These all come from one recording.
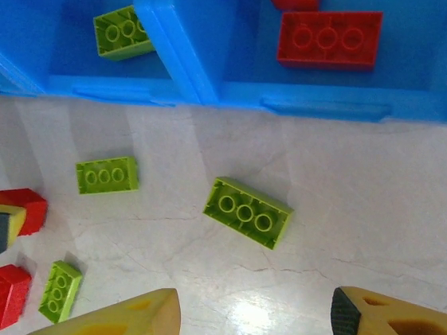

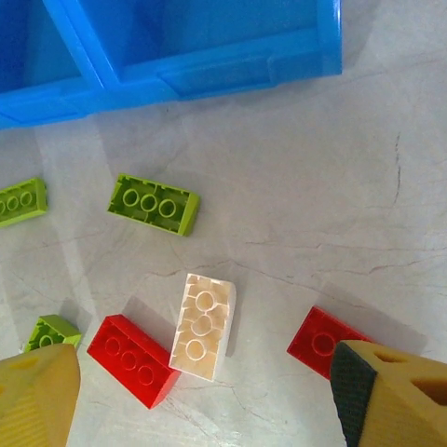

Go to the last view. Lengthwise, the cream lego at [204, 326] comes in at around 63 millimetres.
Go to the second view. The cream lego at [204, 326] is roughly 35 millimetres across.
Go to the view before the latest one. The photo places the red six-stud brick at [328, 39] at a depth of 205 millimetres.
